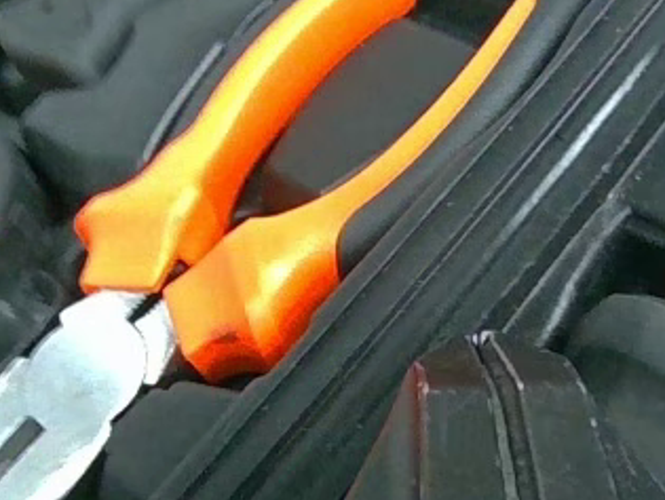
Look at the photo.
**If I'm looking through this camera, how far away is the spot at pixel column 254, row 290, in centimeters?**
11.7 centimetres

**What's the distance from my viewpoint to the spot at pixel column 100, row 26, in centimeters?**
16.2 centimetres

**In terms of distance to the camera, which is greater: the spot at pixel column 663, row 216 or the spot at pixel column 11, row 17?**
the spot at pixel column 11, row 17

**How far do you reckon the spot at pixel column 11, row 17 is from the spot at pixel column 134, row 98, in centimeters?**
4.1 centimetres

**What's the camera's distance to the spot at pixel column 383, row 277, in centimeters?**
11.2 centimetres

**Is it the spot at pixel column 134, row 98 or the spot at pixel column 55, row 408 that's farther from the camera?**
the spot at pixel column 134, row 98

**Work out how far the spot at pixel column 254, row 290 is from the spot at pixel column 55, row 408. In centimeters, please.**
3.2 centimetres

